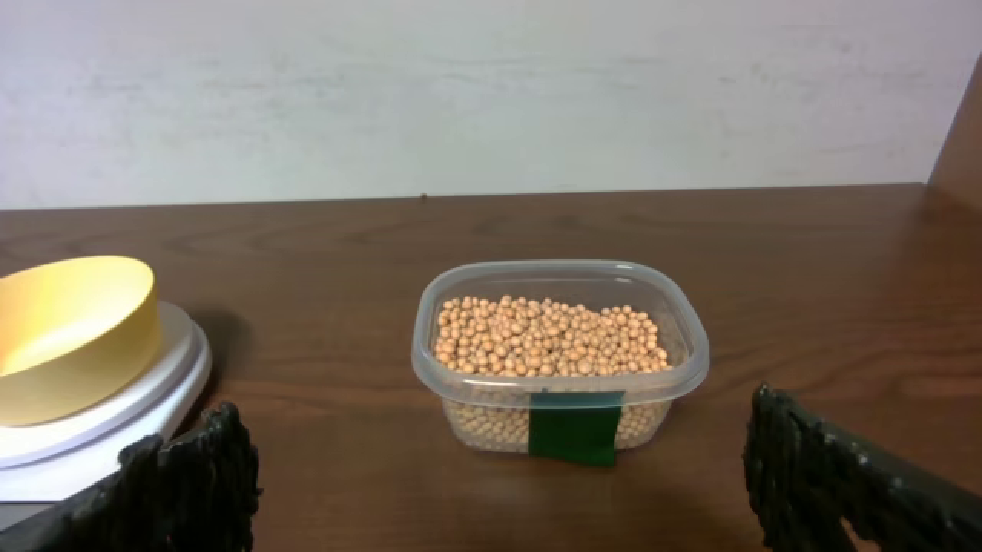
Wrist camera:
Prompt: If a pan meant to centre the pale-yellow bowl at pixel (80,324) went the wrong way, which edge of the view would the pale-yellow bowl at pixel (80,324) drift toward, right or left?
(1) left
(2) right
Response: (1) left

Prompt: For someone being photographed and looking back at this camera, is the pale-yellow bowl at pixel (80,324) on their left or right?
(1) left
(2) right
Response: (2) right

